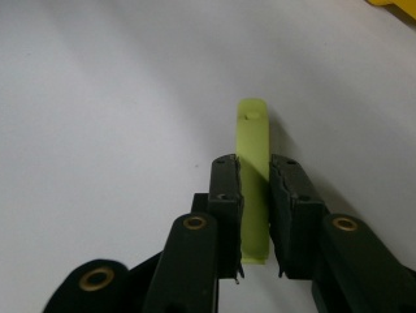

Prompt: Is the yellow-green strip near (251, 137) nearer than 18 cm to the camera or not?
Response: Yes

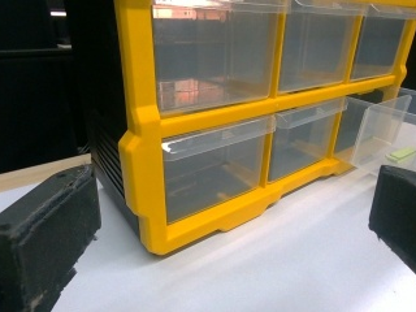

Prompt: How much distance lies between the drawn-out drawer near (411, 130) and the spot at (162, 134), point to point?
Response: Around 25.8 cm

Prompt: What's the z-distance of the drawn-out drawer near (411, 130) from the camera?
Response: Around 28.8 cm

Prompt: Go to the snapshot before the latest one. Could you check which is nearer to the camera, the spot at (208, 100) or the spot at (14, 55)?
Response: The spot at (208, 100)

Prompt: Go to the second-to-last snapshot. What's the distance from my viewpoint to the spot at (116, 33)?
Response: Around 17.8 cm

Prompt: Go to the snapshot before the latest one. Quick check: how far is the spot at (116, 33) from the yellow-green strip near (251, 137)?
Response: Around 13.1 cm

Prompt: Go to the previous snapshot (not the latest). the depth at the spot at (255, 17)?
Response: Around 16.0 cm

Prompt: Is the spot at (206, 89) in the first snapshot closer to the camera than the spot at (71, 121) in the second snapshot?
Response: Yes

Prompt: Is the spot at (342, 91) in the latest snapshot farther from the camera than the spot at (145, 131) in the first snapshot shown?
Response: Yes

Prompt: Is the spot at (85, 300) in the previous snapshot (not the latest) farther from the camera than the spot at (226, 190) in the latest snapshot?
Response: No

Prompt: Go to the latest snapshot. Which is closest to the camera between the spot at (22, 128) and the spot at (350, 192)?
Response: The spot at (350, 192)

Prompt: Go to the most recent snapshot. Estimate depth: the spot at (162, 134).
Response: Around 19.6 cm

